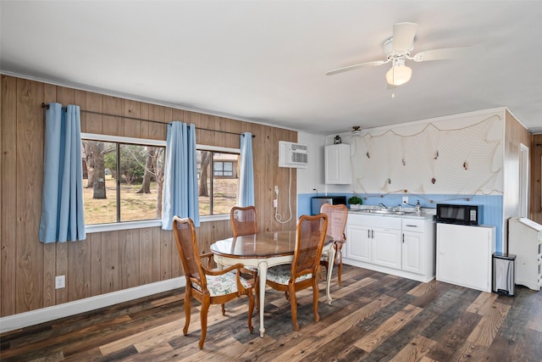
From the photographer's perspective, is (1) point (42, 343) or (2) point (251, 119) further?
(2) point (251, 119)

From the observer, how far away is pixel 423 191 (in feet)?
14.9

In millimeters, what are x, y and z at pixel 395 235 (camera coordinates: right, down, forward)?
(1861, 808, 4258)

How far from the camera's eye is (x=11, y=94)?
262 centimetres

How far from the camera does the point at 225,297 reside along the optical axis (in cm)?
241

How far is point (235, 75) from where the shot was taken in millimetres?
2693

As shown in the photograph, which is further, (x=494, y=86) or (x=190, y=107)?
(x=190, y=107)

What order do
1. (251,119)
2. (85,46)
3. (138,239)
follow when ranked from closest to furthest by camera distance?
1. (85,46)
2. (138,239)
3. (251,119)

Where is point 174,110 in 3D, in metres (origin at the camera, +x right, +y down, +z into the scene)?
(-1.26, -0.91, 3.71)

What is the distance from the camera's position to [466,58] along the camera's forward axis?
7.60ft

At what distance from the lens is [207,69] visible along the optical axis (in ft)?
8.31

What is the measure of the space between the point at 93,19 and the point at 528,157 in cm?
693

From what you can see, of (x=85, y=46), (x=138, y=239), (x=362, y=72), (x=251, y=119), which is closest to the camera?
(x=85, y=46)

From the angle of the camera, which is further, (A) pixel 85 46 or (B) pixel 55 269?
(B) pixel 55 269

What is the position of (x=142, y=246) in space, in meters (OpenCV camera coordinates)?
(-1.55, 0.79, 3.45)

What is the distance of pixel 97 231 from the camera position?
10.2ft

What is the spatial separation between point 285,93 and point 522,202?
15.6 ft

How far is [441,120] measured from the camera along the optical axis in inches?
169

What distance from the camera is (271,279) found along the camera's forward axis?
9.04 feet

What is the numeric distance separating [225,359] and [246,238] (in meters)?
1.28

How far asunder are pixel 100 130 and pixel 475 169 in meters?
4.82

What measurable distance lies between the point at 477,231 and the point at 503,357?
1.81 meters

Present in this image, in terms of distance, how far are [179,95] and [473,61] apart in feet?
9.45
